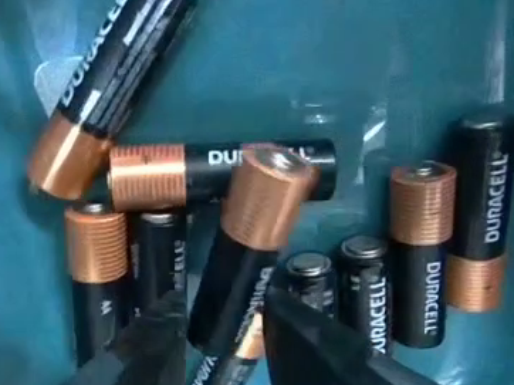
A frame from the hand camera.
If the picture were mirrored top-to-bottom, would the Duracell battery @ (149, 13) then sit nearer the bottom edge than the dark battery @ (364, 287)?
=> yes
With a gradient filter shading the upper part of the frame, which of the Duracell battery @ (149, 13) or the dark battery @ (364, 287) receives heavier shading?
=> the Duracell battery
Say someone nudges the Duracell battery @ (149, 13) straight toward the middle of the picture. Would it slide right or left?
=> right
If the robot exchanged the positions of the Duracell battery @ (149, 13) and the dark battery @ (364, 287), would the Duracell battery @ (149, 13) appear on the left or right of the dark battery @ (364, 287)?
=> right
